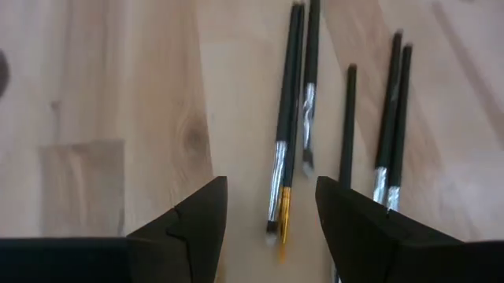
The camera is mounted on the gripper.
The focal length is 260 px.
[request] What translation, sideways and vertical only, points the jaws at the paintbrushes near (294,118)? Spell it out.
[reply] One centimetre right, then two centimetres up.
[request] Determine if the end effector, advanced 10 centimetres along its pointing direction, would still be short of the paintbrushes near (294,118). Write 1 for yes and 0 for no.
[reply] 0
